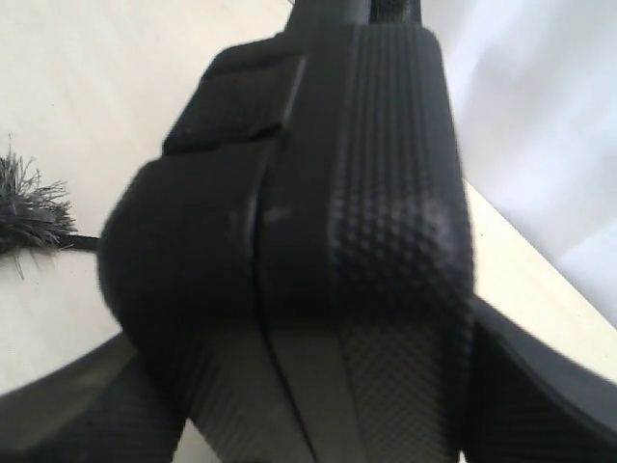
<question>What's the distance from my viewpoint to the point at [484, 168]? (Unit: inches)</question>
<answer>19.9 in.</answer>
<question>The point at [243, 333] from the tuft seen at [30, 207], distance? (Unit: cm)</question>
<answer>23.0 cm.</answer>
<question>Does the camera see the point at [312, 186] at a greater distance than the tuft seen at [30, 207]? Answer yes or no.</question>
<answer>No.</answer>
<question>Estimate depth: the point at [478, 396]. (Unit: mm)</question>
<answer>89 mm.</answer>
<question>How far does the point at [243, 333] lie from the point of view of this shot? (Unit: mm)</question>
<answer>68 mm.</answer>
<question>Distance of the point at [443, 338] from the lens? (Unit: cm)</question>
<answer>6.8 cm.</answer>
